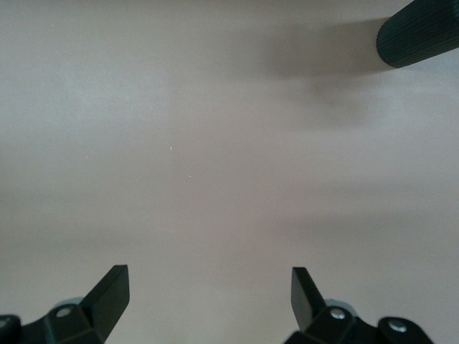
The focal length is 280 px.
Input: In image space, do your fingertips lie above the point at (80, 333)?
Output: Yes.
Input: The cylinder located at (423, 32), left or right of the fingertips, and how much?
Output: 28.2cm to the right.
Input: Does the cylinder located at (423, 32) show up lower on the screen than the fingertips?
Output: No.
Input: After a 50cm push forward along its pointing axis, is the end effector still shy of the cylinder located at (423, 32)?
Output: No.
